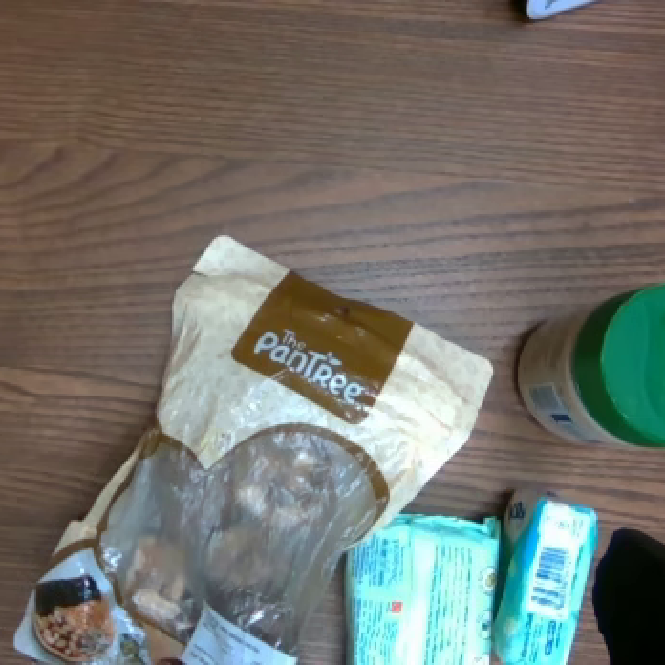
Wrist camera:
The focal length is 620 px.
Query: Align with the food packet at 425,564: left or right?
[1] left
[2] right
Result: [2] right
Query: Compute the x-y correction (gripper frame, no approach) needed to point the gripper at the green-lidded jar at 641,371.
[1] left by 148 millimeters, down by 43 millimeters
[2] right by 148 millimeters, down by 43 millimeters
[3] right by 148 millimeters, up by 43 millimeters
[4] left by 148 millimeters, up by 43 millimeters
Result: [2] right by 148 millimeters, down by 43 millimeters
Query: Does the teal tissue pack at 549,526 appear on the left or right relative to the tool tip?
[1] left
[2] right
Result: [2] right
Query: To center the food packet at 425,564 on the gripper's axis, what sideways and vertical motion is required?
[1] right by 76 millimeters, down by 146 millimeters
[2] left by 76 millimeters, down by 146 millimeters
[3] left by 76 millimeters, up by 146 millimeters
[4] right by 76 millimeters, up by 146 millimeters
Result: [1] right by 76 millimeters, down by 146 millimeters
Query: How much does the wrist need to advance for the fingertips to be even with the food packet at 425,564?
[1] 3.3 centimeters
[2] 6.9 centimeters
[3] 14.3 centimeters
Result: [3] 14.3 centimeters
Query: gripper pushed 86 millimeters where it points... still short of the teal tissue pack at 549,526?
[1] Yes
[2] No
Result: [1] Yes
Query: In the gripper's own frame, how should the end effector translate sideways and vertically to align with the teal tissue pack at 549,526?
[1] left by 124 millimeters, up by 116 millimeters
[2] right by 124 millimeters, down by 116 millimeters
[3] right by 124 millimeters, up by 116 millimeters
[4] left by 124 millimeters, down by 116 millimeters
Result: [2] right by 124 millimeters, down by 116 millimeters
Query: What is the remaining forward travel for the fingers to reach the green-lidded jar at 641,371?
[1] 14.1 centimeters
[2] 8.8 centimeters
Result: [1] 14.1 centimeters
